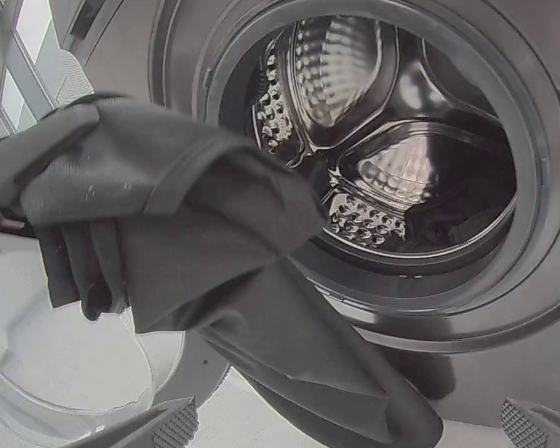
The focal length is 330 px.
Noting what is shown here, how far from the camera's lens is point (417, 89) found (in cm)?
44.1

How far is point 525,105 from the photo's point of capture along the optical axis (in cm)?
15.4

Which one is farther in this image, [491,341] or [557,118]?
[491,341]

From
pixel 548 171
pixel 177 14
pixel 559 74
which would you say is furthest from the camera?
pixel 177 14

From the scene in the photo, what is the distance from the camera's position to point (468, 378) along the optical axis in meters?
0.34

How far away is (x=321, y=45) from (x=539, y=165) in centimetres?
43.4

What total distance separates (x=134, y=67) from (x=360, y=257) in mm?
344

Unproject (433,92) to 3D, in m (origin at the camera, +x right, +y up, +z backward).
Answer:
(0.222, 0.200, -0.430)

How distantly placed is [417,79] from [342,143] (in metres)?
0.19

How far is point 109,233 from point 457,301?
293 millimetres

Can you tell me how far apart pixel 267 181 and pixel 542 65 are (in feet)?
0.56

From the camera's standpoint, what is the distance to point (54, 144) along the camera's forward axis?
0.16 metres

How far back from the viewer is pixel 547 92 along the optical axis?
14.1cm

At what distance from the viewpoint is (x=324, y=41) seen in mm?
496

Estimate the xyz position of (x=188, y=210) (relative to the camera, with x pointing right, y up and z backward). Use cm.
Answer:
(-4.9, 0.7, -17.5)

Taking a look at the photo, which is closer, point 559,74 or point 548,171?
point 559,74

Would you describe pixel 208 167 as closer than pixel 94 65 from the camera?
Yes

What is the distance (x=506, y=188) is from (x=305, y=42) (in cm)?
39.4

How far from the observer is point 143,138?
6.52 inches

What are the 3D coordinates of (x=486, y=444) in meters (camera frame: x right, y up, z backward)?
(0.285, -0.321, -0.347)

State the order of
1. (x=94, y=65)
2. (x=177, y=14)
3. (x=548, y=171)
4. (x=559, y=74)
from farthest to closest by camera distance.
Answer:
1. (x=94, y=65)
2. (x=177, y=14)
3. (x=548, y=171)
4. (x=559, y=74)

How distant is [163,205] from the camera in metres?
0.16

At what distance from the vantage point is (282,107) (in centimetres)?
57.9
